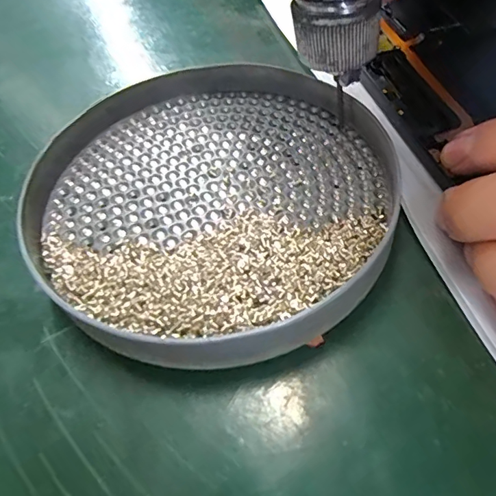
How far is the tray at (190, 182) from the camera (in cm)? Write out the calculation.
Edges: (18, 216), (398, 216)
Actual size ≈ 12.5 cm
Size in the image = 398 - 18 = 380 px
Focal length ≈ 450 px
Distance from the camera = focal length * actual size / size in the image = 450 * 12.5 / 380 = 14.8 cm
